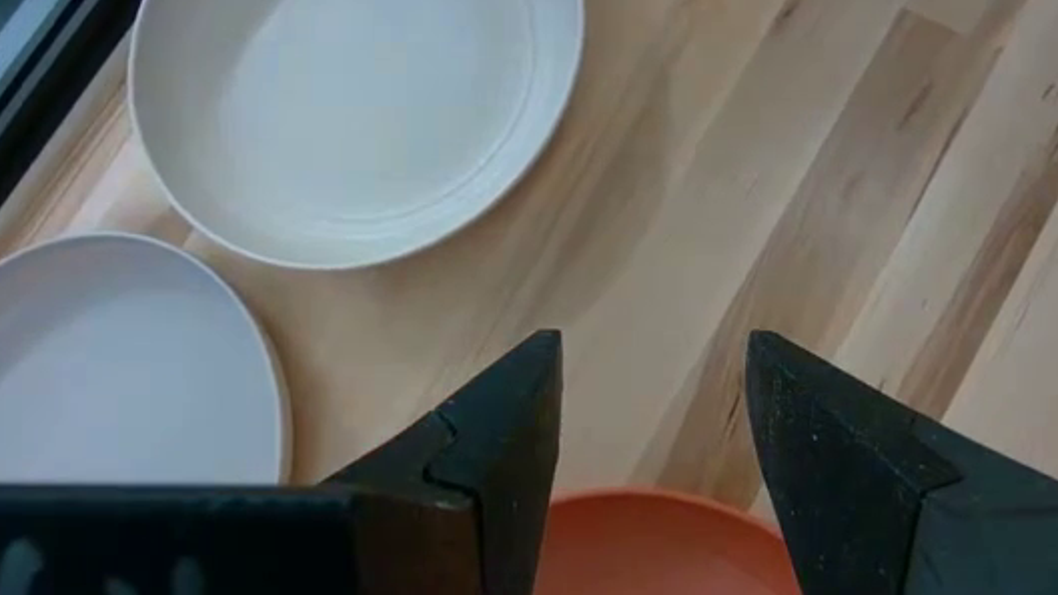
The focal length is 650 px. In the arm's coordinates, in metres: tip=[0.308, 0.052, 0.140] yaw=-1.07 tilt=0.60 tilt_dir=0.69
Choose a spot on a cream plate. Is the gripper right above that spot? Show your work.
Cream plate: at (99, 363)
Where the gripper would land: (680, 388)
Offset right in the picture ≈ -0.257 m
Offset up in the picture ≈ 0.012 m
Picture right, in the arm's axes = (cos(yaw), sin(yaw)) = (cos(-1.07), sin(-1.07)) = (0.480, -0.877)
Picture up, in the arm's axes = (-sin(yaw), cos(yaw)) = (0.877, 0.480)
Move = offset right · picture right + offset up · picture up = -0.257 · (0.480, -0.877) + 0.012 · (0.877, 0.480) = (-0.113, 0.231) m
Target = tip + move = (0.308, 0.052) + (-0.113, 0.231) = (0.195, 0.283) m
Length of the move = √((-0.113)² + 0.231²) = 0.257 m
Lined up (within 0.02 m)? 0.257 ≥ 0.02, so no
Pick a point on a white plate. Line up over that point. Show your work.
White plate: at (355, 67)
Where the gripper would land: (680, 388)
Offset right in the picture ≈ -0.143 m
Offset up in the picture ≈ 0.145 m
Picture right, in the arm's axes = (cos(yaw), sin(yaw)) = (cos(-1.07), sin(-1.07)) = (0.480, -0.877)
Picture up, in the arm's axes = (-sin(yaw), cos(yaw)) = (0.877, 0.480)
Move = offset right · picture right + offset up · picture up = -0.143 · (0.480, -0.877) + 0.145 · (0.877, 0.480) = (0.059, 0.195) m
Target = tip + move = (0.308, 0.052) + (0.059, 0.195) = (0.367, 0.247) m
Length of the move = √(0.059² + 0.195²) = 0.204 m
Lined up before moving (within 0.02 m)? 0.204 ≥ 0.02, so no
